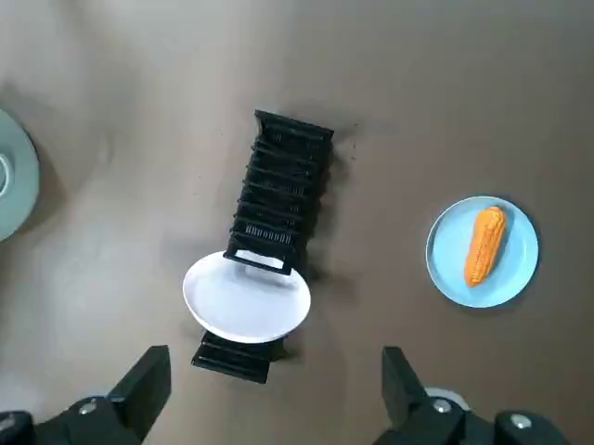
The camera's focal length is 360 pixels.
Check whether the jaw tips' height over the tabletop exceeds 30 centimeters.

yes

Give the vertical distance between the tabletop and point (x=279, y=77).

approximately 0.0 centimeters

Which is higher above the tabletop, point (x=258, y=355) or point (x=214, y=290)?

point (x=214, y=290)

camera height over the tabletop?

approximately 60.6 centimeters

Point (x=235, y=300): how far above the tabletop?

approximately 8.7 centimeters

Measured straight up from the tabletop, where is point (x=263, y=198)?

approximately 2.7 centimeters

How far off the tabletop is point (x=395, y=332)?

approximately 0.0 centimeters

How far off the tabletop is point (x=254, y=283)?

approximately 4.5 centimeters

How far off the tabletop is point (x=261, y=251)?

approximately 3.1 centimeters

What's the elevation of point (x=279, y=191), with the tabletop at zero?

approximately 3.5 centimeters

